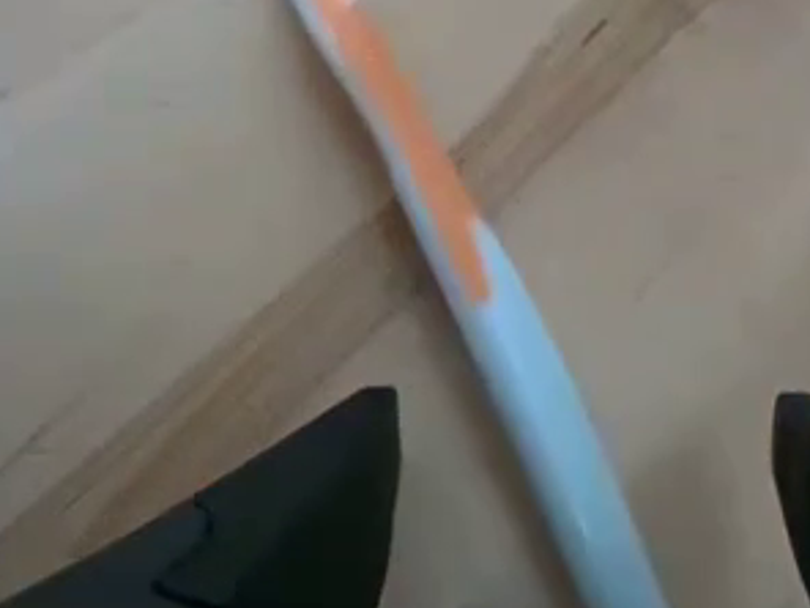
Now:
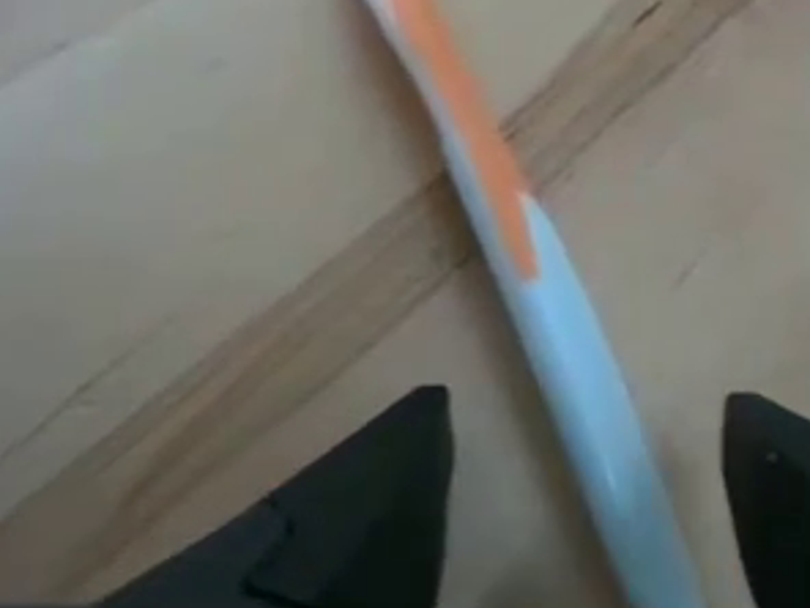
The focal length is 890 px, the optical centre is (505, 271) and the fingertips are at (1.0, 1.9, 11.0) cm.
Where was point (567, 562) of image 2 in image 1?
[533, 583]
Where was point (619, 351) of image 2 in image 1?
[576, 370]
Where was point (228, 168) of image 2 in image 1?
[179, 211]
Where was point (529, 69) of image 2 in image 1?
[478, 93]
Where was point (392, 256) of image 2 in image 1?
[345, 286]
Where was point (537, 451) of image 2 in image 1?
[498, 474]
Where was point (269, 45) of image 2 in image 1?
[217, 85]
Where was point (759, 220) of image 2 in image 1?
[714, 231]
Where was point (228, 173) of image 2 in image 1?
[179, 217]
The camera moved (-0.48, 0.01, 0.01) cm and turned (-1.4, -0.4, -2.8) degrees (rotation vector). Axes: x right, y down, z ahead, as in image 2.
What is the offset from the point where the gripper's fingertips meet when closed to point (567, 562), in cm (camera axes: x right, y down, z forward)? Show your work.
In image 1: (533, 583)
Lens distortion: small
Corrected for the turn = (533, 583) rotated by (1.4, 0.4, 2.8) degrees = (524, 560)
Parallax in x = 524 − 567 = -43 px
Pixels from centre = 524 − 505 = 19 px
Depth = (focal length × move right − pixels from centre × move ahead) ÷ parallax = (890 × (-0.48) − 19 × 0.01) ÷ (-43) = (-427.2 − 0.19) ÷ (-43) = -427.39 ÷ (-43) = 9.9 cm
Right of the camera = (x − centre x) × depth ÷ focal length = (567 − 505) × 9.9 ÷ 890 = 0.7 cm
Down from the camera = (y − centre y) × depth ÷ focal length = (562 − 271) × 9.9 ÷ 890 = 3.2 cm
From the fingertips = (right, down, depth) − fingertips = (0.7, 3.2, 9.9) − (1.0, 1.9, 11.0) = (-0.3, 1.3, -1.1) cm
Between the fingers? yes
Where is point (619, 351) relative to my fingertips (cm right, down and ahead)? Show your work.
In image 1: (576, 370)
Lens distortion: small
Corrected for the turn = (576, 370) rotated by (1.4, 0.4, 2.8) degrees = (578, 352)
Parallax in x = 578 − 619 = -41 px
Pixels from centre = 578 − 505 = 73 px
Depth = (focal length × move right − pixels from centre × move ahead) ÷ parallax = (890 × (-0.48) − 73 × 0.01) ÷ (-41) = (-427.2 − 0.73) ÷ (-41) = -427.93 ÷ (-41) = 10.4 cm
Right of the camera = (x − centre x) × depth ÷ focal length = (619 − 505) × 10.4 ÷ 890 = 1.3 cm
Down from the camera = (y − centre y) × depth ÷ focal length = (351 − 271) × 10.4 ÷ 890 = 0.9 cm
From the fingertips = (right, down, depth) − fingertips = (1.3, 0.9, 10.4) − (1.0, 1.9, 11.0) = (0.3, -1.0, -0.6) cm
Between the fingers? maybe
